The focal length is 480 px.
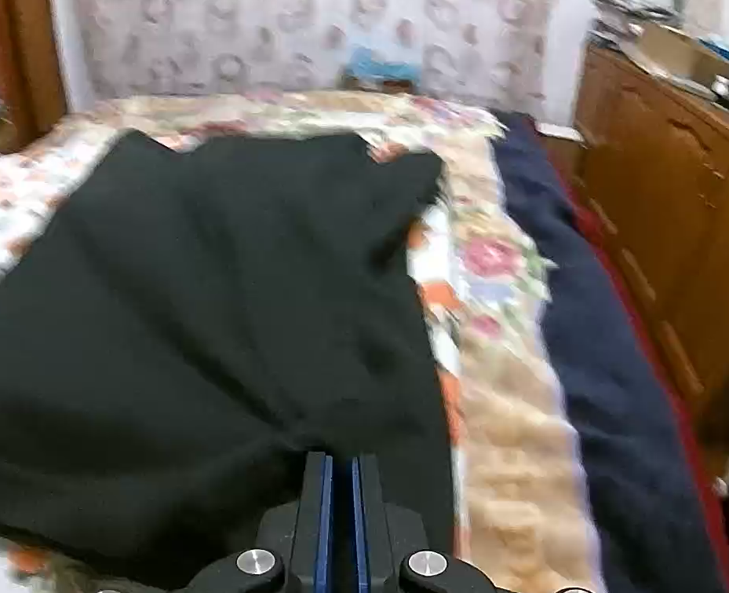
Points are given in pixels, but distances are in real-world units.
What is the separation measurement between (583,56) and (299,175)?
6.759 ft

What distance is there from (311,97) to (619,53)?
3.925 ft

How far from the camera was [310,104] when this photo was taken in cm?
132.6

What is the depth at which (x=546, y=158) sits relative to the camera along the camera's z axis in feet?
3.684

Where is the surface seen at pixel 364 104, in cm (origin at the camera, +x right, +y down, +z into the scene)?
(0.4, -55.3, 133.1)

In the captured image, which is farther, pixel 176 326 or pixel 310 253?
pixel 310 253

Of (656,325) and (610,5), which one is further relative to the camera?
(610,5)

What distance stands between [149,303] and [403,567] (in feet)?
0.539

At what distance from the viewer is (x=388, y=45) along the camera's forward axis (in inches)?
73.48

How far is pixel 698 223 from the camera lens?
108.4cm

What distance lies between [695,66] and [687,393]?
1007 millimetres

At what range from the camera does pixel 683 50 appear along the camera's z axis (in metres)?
1.168

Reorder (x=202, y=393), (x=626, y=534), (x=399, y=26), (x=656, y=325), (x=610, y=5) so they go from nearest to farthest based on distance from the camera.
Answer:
1. (x=202, y=393)
2. (x=626, y=534)
3. (x=656, y=325)
4. (x=610, y=5)
5. (x=399, y=26)

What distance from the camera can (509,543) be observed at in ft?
1.282

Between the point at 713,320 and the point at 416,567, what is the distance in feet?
4.222

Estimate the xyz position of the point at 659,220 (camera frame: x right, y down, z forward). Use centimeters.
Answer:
(90.8, -25.5, 129.6)

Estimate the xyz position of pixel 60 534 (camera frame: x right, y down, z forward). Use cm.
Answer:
(-10.1, 7.6, 12.4)

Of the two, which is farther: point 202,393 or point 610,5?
point 610,5

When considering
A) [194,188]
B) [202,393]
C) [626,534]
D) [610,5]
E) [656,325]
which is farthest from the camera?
[610,5]

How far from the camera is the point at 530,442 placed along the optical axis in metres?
0.476

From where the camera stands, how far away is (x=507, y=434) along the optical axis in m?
0.484

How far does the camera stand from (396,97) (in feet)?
4.553

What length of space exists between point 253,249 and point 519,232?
0.673 metres
